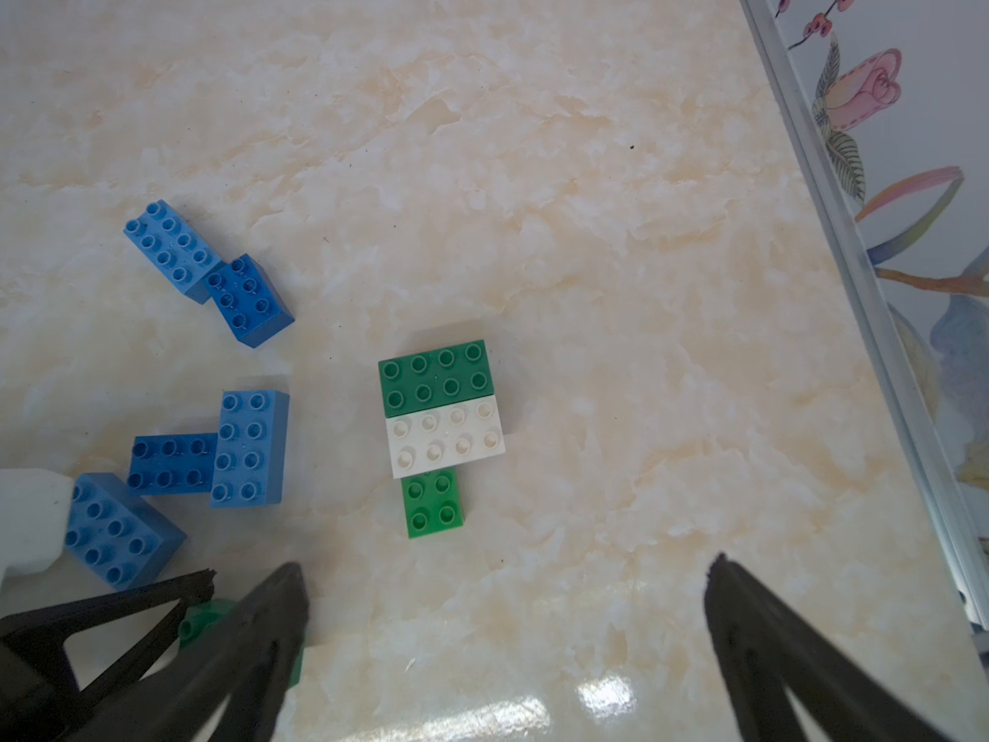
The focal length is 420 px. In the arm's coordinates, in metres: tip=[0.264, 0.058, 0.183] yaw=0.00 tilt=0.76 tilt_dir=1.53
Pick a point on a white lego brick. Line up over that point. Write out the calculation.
White lego brick: pixel (455, 434)
Where the gripper would land: (502, 532)
Gap right in the picture ≈ -0.029 m
Gap up in the picture ≈ 0.052 m
Picture right, in the arm's axes = (cos(yaw), sin(yaw)) = (cos(0.00), sin(0.00)) = (1.000, 0.000)
Picture up, in the arm's axes = (-sin(yaw), cos(yaw)) = (0.000, 1.000)
Move = gap right · picture right + gap up · picture up = -0.029 · (1.000, 0.000) + 0.052 · (0.000, 1.000) = (-0.029, 0.052) m
Goal = tip + move = (0.264, 0.058) + (-0.029, 0.052) = (0.235, 0.110) m
Distance to move = √((-0.029)² + 0.052²) = 0.060 m
Lined up before the move (within 0.02 m)? 0.060 ≥ 0.02, so no
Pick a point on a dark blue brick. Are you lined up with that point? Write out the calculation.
Dark blue brick: pixel (253, 307)
Where the gripper would land: (502, 532)
Gap right in the picture ≈ -0.166 m
Gap up in the picture ≈ 0.130 m
Picture right, in the arm's axes = (cos(yaw), sin(yaw)) = (cos(0.00), sin(0.00)) = (1.000, 0.000)
Picture up, in the arm's axes = (-sin(yaw), cos(yaw)) = (0.000, 1.000)
Move = gap right · picture right + gap up · picture up = -0.166 · (1.000, 0.000) + 0.130 · (0.000, 1.000) = (-0.166, 0.130) m
Goal = tip + move = (0.264, 0.058) + (-0.166, 0.130) = (0.098, 0.188) m
Distance to move = √((-0.166)² + 0.130²) = 0.211 m
Lined up (within 0.02 m)? 0.211 ≥ 0.02, so no
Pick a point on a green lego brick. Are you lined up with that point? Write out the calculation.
Green lego brick: pixel (430, 379)
Where the gripper would land: (502, 532)
Gap right in the picture ≈ -0.045 m
Gap up in the picture ≈ 0.082 m
Picture right, in the arm's axes = (cos(yaw), sin(yaw)) = (cos(0.00), sin(0.00)) = (1.000, 0.000)
Picture up, in the arm's axes = (-sin(yaw), cos(yaw)) = (0.000, 1.000)
Move = gap right · picture right + gap up · picture up = -0.045 · (1.000, 0.000) + 0.082 · (0.000, 1.000) = (-0.045, 0.082) m
Goal = tip + move = (0.264, 0.058) + (-0.045, 0.082) = (0.219, 0.140) m
Distance to move = √((-0.045)² + 0.082²) = 0.094 m
Lined up (within 0.02 m)? 0.094 ≥ 0.02, so no
